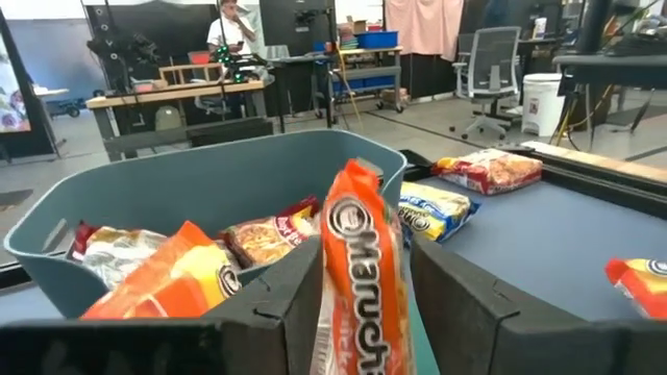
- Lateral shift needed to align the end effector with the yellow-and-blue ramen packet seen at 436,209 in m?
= 0.103 to the right
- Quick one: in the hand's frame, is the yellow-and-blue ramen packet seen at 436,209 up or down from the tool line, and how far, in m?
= 0.097 down
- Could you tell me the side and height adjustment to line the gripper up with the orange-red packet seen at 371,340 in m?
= 0.000 to the right; 0.020 down
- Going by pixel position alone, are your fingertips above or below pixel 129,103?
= below
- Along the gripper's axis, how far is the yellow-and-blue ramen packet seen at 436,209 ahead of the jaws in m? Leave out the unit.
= 0.260
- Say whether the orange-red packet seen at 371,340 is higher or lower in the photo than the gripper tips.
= lower
